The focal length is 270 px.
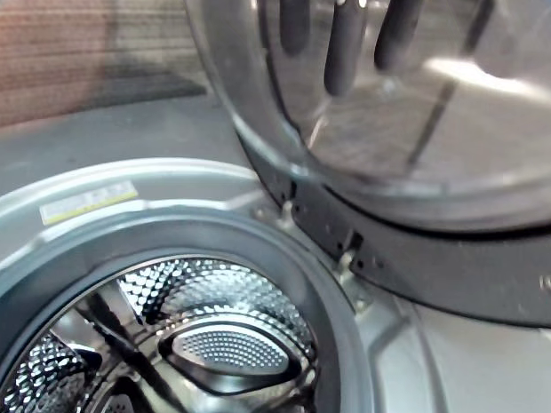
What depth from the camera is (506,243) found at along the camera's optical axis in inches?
3.78

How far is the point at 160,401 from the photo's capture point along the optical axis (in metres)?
0.103

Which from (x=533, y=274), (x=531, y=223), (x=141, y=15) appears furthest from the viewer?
(x=141, y=15)

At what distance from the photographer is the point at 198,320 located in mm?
117

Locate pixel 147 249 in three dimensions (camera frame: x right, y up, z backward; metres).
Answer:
(-0.052, -0.018, -0.112)

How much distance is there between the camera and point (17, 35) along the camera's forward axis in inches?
13.59

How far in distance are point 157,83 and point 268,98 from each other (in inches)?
17.43

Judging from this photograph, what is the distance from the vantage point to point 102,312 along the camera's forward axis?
0.110 m

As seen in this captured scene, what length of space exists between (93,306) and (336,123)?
136mm

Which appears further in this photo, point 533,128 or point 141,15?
point 141,15

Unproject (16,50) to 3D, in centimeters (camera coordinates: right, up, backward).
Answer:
(-32.9, 19.8, -34.8)

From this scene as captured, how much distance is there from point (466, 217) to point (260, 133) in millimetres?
111

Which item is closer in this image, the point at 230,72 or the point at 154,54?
the point at 230,72

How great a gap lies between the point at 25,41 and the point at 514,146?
524 mm

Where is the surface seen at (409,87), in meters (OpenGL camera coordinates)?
(0.071, 0.063, -0.141)

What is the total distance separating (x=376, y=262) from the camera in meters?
0.092

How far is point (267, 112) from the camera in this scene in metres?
0.111

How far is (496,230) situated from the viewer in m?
0.096

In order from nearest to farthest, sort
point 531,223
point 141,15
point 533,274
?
point 531,223 → point 533,274 → point 141,15

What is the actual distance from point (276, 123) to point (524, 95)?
0.493 ft

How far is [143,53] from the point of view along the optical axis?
1.461 ft

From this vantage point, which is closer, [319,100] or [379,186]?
[379,186]

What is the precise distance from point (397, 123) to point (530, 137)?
79 mm
